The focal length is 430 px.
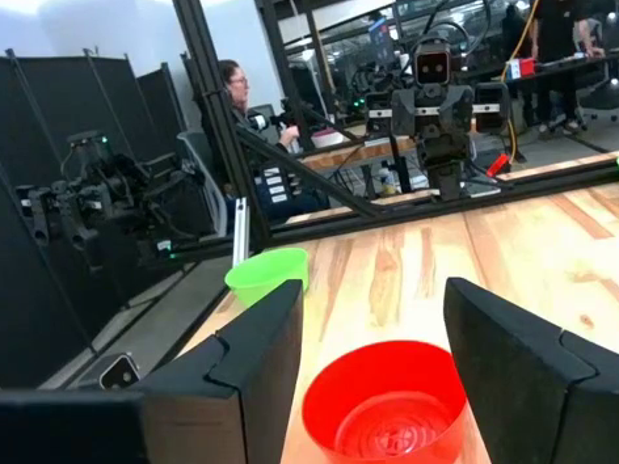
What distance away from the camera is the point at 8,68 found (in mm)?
2808

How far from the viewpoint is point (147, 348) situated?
2804 mm

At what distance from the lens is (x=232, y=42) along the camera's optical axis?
3.014 m

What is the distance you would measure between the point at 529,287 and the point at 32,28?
4.072 metres

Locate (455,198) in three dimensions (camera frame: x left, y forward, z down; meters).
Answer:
(-0.260, 0.740, -0.059)

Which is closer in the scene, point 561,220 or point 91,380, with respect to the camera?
point 91,380

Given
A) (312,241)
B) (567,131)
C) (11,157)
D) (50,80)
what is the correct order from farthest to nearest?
(567,131) > (50,80) > (11,157) > (312,241)

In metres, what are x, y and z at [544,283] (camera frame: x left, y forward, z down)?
(-0.257, 0.445, 0.057)

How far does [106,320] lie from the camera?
3.188 m

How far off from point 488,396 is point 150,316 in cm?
348.0

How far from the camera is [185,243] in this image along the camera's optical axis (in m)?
0.952

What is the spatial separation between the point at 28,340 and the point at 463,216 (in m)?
2.743

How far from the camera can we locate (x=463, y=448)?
0.940 ft

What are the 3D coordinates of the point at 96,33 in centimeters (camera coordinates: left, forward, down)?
(177.4, 369.2, -166.3)

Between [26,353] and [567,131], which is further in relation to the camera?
[567,131]

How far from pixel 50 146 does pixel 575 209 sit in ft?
10.629

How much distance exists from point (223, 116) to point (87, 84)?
3170 mm

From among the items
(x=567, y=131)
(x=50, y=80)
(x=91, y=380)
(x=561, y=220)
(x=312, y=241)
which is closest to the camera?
(x=91, y=380)

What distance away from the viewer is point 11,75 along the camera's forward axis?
281.9 cm

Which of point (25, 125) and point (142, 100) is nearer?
point (25, 125)

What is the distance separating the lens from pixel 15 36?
10.580 feet

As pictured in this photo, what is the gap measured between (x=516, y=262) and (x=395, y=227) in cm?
27.4

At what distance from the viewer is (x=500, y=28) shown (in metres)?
4.314
